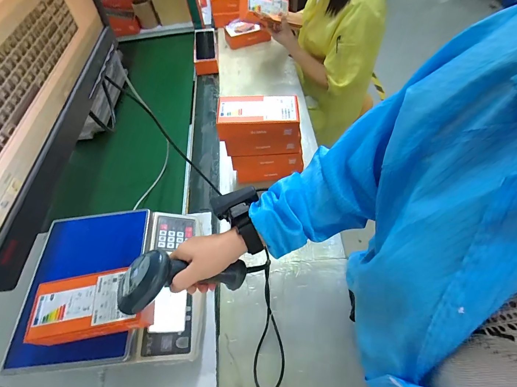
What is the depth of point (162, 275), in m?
0.37
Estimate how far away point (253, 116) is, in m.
0.60
